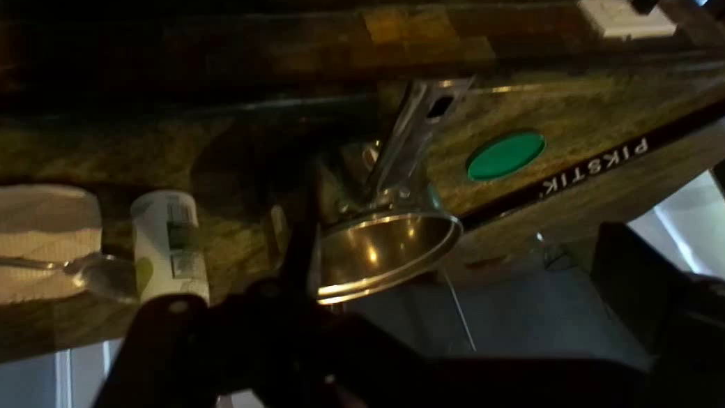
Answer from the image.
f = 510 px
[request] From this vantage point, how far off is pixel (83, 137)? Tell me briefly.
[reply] Close to 33.8 centimeters.
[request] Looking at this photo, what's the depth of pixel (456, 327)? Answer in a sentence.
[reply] That's 230.5 centimeters.
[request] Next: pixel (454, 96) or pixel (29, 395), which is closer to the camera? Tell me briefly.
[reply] Pixel (454, 96).
